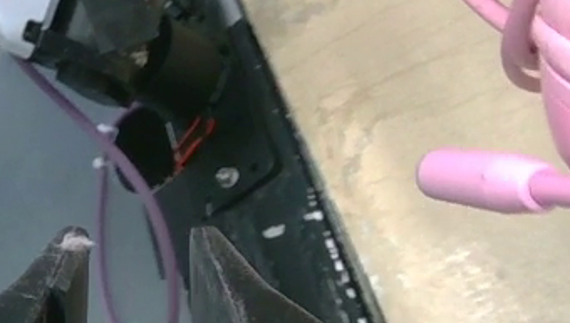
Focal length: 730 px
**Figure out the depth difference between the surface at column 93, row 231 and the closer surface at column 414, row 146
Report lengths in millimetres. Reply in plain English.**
Approximately 141 mm.

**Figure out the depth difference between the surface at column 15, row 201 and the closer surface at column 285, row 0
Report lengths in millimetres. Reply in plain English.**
Approximately 129 mm.

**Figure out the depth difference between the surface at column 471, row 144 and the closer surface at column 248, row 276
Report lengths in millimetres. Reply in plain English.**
Approximately 285 mm.

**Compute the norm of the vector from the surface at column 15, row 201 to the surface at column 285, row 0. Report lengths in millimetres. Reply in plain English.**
Approximately 315 mm.

